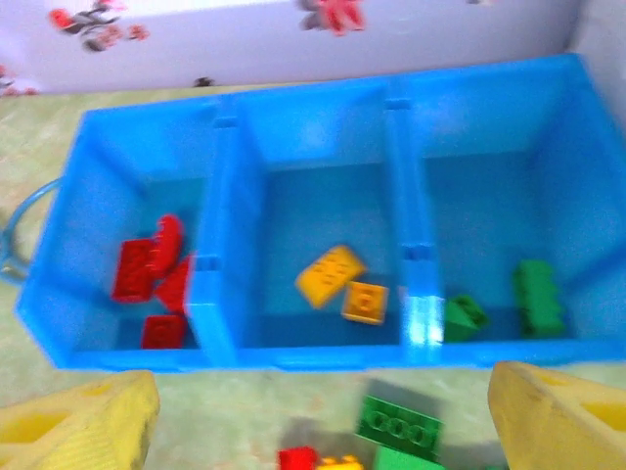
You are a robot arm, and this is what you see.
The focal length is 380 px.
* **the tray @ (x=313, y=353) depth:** 30 cm
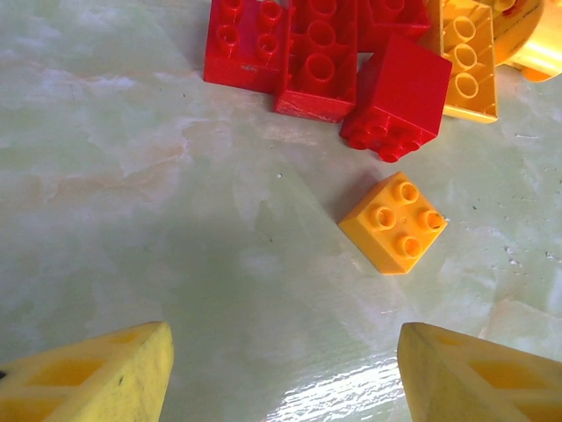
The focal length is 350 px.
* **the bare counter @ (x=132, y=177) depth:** 14 cm
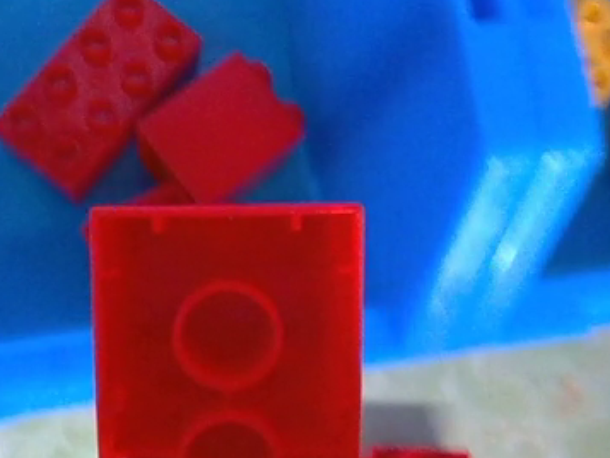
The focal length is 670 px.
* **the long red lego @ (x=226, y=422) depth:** 7 cm
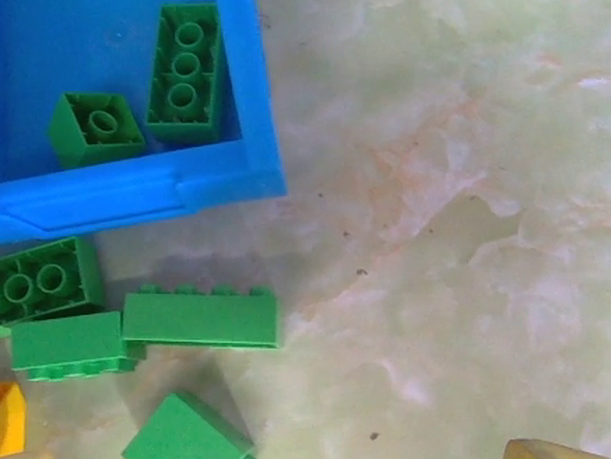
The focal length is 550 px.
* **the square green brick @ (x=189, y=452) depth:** 20 cm
